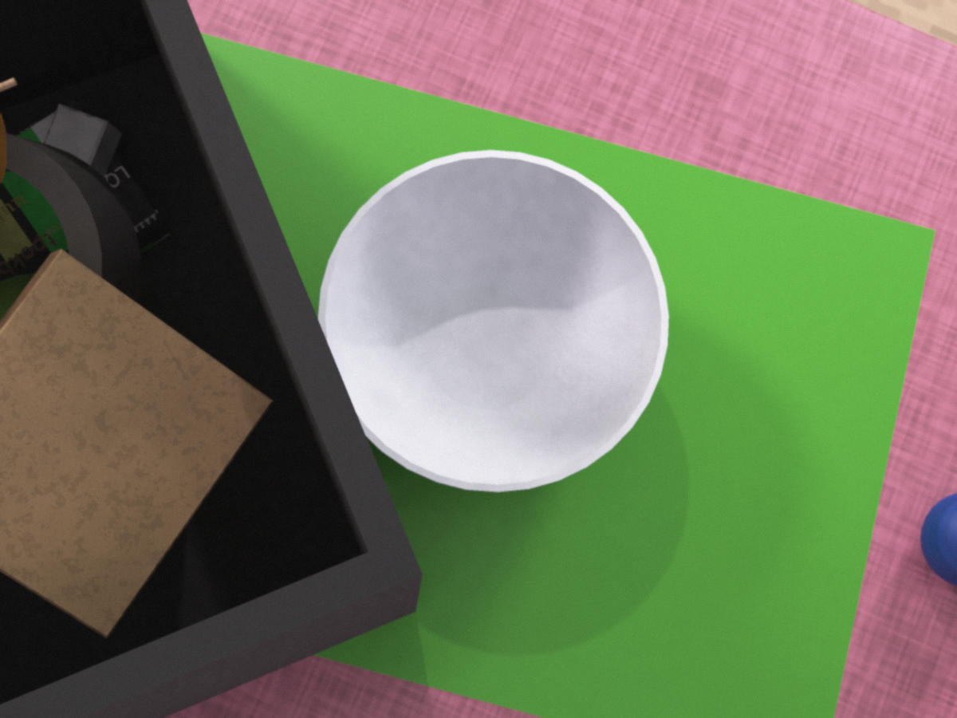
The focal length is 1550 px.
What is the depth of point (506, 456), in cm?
68.2
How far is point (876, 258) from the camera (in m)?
0.73
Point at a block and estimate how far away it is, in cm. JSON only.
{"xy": [84, 137], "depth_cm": 66.3}
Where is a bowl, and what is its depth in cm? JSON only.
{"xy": [494, 320], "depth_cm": 71.0}
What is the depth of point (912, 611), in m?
0.69
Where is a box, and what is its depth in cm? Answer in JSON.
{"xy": [104, 439], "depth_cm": 52.7}
